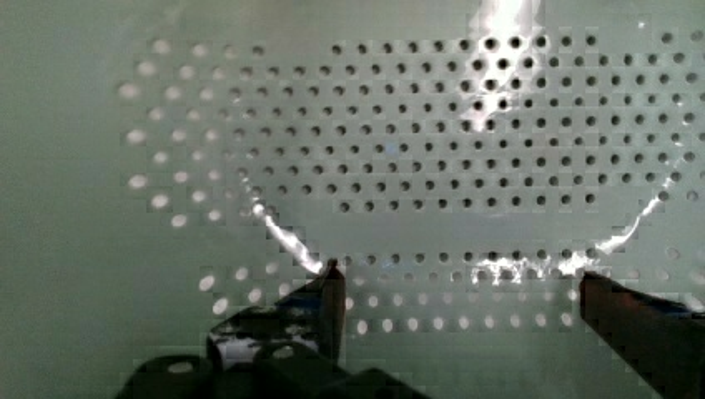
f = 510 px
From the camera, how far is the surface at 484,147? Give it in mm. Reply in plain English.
It's about 180 millimeters away.

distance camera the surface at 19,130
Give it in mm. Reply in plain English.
181 millimeters, roughly.

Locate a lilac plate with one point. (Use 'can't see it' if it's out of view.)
can't see it

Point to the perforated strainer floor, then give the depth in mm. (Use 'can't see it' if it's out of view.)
414,150, 180 millimeters

